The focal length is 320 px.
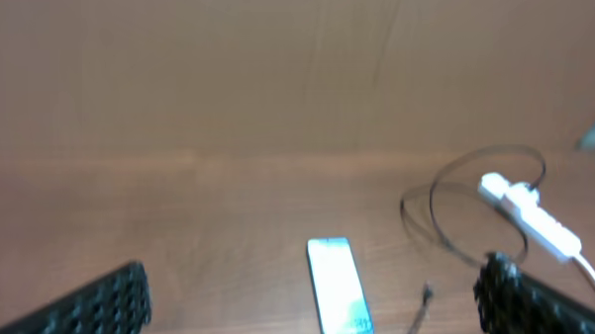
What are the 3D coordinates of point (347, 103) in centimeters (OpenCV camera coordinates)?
(10.6, -13.4, 67.4)

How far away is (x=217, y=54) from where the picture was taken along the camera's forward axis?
0.559 m

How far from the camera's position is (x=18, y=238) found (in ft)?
1.656

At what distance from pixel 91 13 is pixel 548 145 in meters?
1.107

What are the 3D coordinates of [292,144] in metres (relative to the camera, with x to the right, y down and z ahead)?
(-0.011, -0.050, 0.724)

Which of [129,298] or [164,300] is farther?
[164,300]

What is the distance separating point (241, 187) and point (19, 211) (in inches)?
14.44

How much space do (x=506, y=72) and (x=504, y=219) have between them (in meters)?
0.322

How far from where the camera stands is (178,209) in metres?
0.579

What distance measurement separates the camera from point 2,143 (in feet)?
2.000

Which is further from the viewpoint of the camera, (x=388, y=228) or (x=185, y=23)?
(x=388, y=228)

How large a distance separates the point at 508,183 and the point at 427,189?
0.715 feet

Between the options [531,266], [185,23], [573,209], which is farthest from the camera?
[573,209]

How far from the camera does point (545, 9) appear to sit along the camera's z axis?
1.985 feet

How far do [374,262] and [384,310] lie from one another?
0.082 m

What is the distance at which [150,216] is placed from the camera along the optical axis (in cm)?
56.2

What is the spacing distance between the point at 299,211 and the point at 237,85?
264 millimetres

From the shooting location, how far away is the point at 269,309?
18.36 inches

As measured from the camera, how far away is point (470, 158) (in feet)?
2.604

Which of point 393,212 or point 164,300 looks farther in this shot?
point 393,212

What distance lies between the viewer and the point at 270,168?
2.246ft

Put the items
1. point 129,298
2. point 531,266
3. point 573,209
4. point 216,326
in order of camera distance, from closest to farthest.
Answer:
point 129,298, point 216,326, point 531,266, point 573,209

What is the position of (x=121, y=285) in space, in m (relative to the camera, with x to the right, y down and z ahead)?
(-0.043, 0.029, 0.079)
